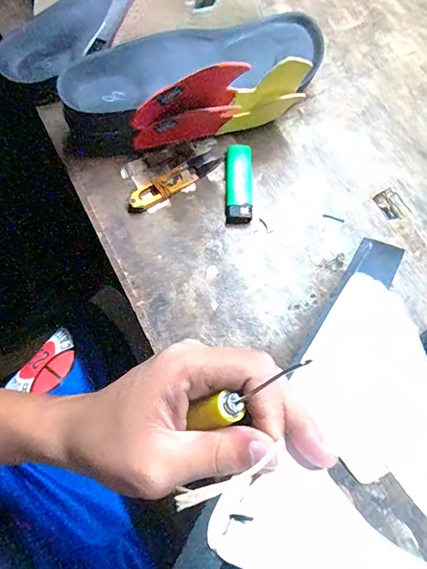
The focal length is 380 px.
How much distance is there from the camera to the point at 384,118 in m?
0.394

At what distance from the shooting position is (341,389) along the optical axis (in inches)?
8.69

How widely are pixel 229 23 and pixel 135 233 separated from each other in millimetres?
229

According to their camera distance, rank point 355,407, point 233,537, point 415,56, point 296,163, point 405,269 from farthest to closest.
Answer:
point 415,56 > point 296,163 > point 405,269 > point 355,407 > point 233,537

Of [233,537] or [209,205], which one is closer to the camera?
[233,537]

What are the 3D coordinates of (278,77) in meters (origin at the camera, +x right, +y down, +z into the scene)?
(0.055, -0.176, 0.324)

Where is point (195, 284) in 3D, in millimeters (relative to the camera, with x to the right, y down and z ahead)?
(-16, 0, 332)

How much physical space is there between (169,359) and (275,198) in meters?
0.225

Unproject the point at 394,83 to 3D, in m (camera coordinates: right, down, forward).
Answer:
(0.193, -0.215, 0.408)

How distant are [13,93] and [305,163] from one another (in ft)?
1.724

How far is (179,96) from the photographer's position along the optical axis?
31.0cm

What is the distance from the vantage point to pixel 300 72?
0.328 metres

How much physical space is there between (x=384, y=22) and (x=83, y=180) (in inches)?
15.05

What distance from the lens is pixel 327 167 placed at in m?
0.374

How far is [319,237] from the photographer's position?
0.348 meters

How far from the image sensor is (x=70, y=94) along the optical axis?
34.1cm

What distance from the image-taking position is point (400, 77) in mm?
411

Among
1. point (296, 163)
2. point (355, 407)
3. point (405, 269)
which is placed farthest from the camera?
point (296, 163)

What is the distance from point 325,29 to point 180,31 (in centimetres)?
17.6

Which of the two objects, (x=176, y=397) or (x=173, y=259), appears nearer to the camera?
(x=176, y=397)

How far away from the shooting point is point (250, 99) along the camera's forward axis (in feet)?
1.121

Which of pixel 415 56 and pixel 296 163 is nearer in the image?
pixel 296 163

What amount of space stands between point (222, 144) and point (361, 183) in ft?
0.464
